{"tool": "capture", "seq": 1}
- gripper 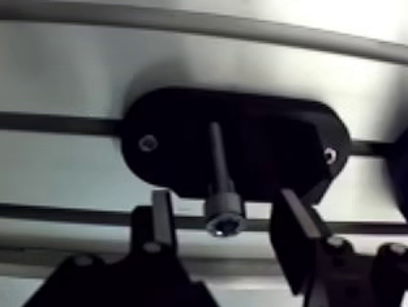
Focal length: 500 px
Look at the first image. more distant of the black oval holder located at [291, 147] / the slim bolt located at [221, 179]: black oval holder
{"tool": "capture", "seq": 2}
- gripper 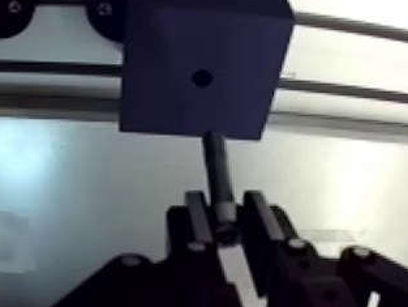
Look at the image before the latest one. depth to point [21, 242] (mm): 239
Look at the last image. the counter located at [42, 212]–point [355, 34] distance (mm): 271
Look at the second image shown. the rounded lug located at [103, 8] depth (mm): 265
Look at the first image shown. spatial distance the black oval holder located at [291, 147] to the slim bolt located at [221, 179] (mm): 45
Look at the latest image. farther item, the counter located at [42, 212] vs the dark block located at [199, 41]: counter
